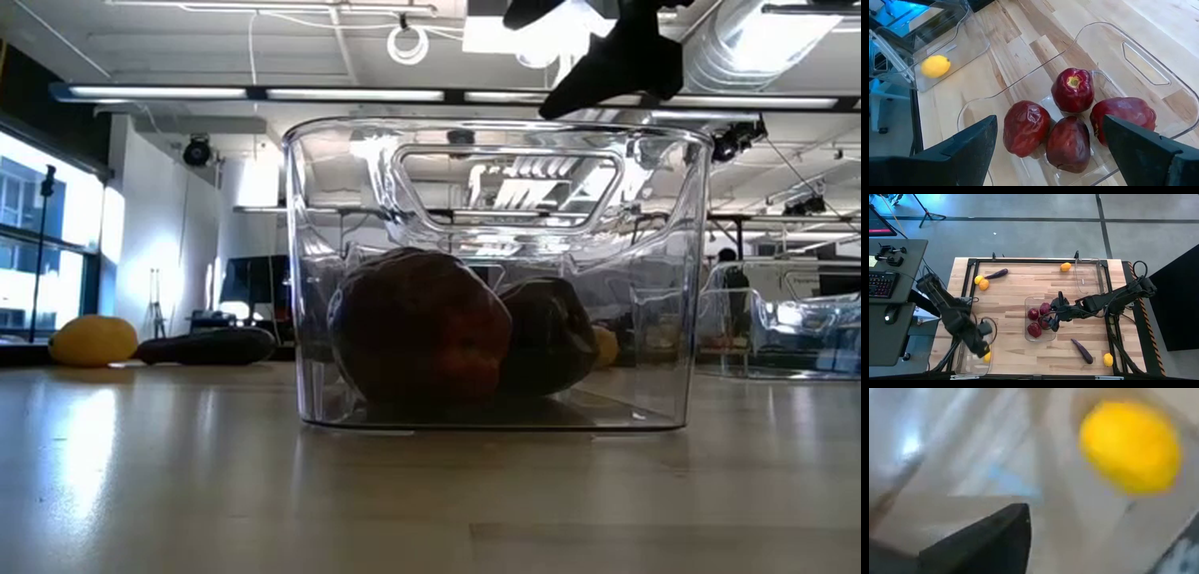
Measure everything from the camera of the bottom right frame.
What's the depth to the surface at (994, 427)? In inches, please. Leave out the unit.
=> 11
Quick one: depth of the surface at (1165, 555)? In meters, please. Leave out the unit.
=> 0.33
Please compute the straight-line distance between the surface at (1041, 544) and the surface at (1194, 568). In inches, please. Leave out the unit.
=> 5
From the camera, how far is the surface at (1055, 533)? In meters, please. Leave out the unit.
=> 0.31
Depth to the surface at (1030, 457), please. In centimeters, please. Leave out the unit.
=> 29
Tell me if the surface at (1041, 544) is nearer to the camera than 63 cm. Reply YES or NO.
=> YES
